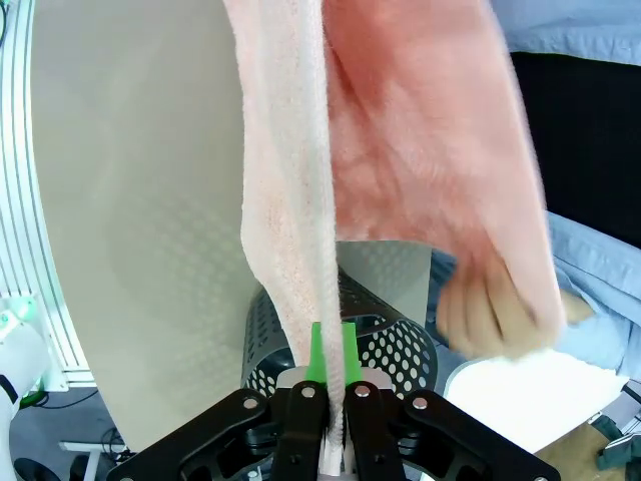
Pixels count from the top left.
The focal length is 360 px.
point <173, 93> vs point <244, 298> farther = Point <244, 298>
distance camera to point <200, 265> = 0.495 metres
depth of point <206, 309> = 0.517 metres
